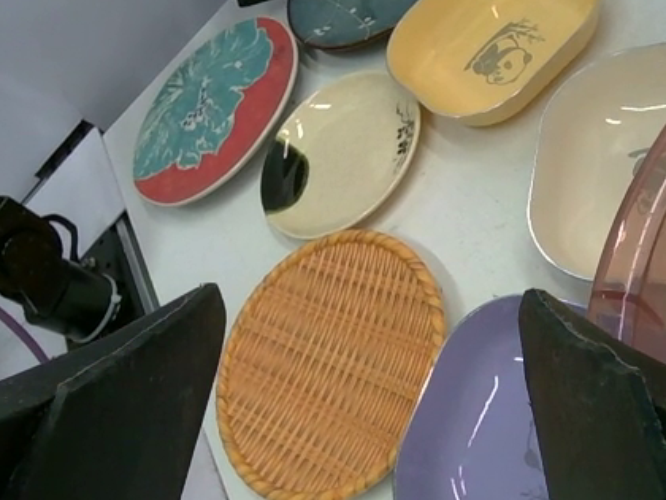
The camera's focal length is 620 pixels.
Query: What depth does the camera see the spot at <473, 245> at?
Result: 38.9 centimeters from the camera.
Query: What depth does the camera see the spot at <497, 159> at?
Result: 40.6 centimeters from the camera.
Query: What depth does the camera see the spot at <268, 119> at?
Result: 54.5 centimeters from the camera.
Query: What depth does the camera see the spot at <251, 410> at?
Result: 42.4 centimeters from the camera.
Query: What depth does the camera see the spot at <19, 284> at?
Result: 51.9 centimeters from the camera.
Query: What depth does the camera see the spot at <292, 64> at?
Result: 55.7 centimeters from the camera.
